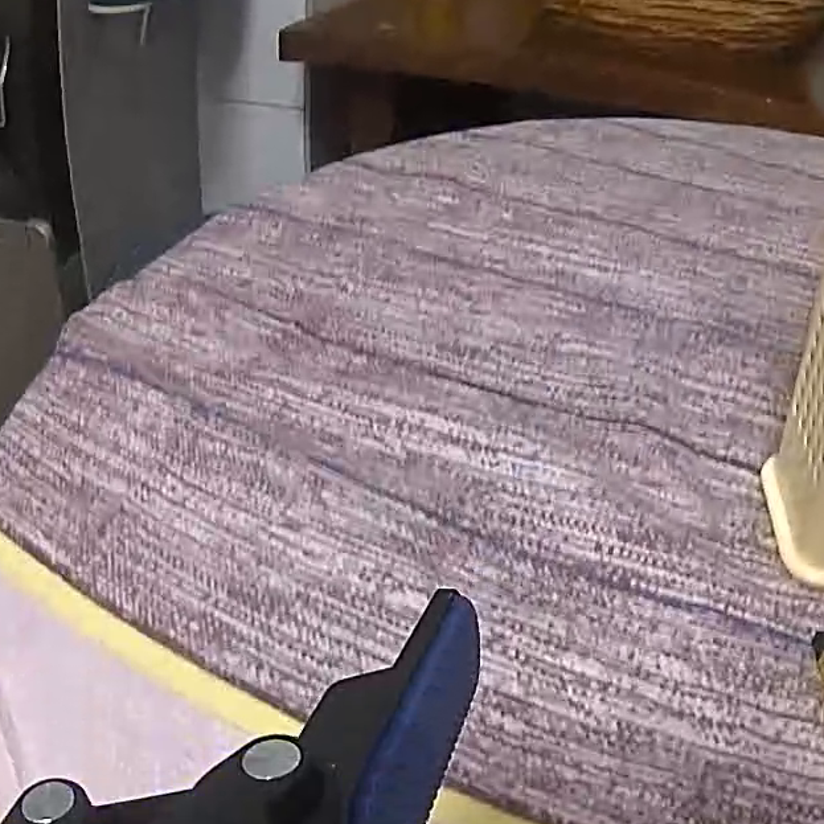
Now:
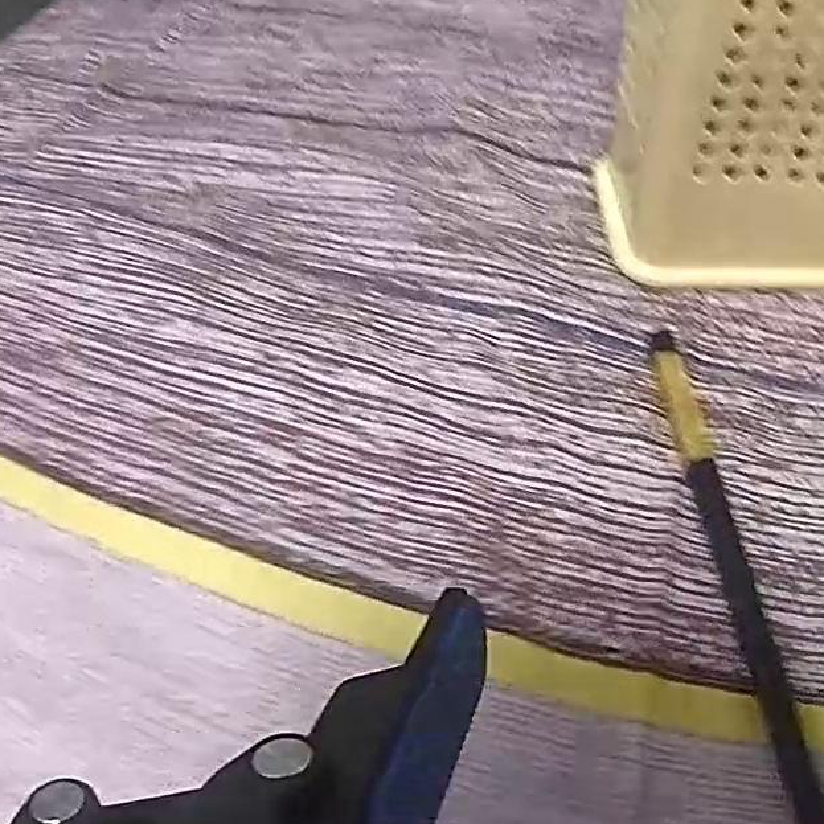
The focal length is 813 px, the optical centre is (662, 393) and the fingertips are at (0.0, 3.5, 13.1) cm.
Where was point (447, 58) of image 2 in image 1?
[620, 339]
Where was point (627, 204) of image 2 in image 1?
[793, 509]
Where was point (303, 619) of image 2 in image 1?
out of view
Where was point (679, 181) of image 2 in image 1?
out of view
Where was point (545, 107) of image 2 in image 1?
[713, 400]
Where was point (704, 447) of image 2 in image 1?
out of view
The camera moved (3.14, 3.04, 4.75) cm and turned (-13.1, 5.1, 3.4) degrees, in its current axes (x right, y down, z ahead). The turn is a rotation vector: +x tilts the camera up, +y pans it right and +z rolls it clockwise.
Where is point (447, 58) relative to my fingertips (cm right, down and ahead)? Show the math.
Match in image 1: (620, 339)
Lens distortion: too large to triangulate
Estimated depth ≈ 29.3 cm
Right of the camera ≈ -8.5 cm
Down from the camera ≈ -13.2 cm
From the fingertips = (right, down, depth) − fingertips = (-8.5, -13.2, 29.3) − (0.0, 3.5, 13.1) = (-8.5, -16.7, 16.2) cm
If I closed now, would that point be between the fingertips? no
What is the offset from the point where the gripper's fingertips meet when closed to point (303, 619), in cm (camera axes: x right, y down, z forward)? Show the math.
Match in image 1: out of view, so can't triangulate
Estimated depth ≈ 14.7 cm
Right of the camera ≈ -7.2 cm
Down from the camera ≈ 4.5 cm
From the fingertips = (right, down, depth) − fingertips = (-7.2, 4.5, 14.7) − (0.0, 3.5, 13.1) = (-7.2, 1.0, 1.6) cm
If I closed now, would that point be between the fingertips? no
